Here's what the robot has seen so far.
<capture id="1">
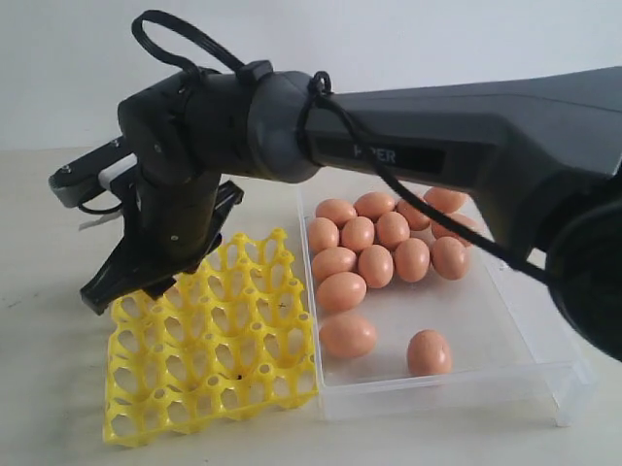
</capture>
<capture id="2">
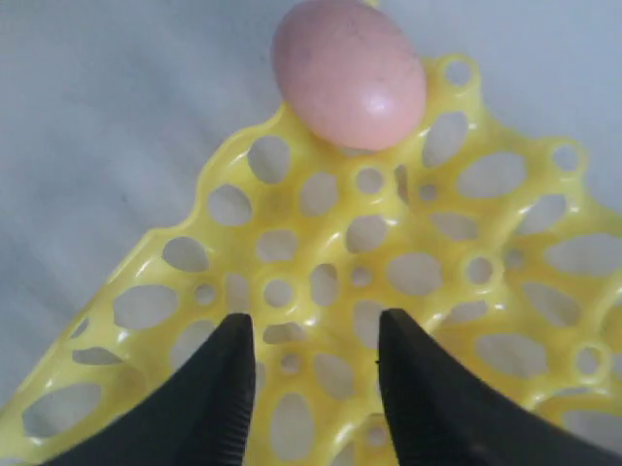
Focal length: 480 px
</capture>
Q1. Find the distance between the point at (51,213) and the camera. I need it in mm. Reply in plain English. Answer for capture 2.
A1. 212mm.

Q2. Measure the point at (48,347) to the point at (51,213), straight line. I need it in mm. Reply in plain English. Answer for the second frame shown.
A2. 58mm

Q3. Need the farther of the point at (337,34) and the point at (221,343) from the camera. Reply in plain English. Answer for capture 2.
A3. I think the point at (337,34).

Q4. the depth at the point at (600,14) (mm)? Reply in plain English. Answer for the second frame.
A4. The camera is 223mm from the point at (600,14).

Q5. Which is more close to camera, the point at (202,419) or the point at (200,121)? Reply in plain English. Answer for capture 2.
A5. That would be the point at (202,419).

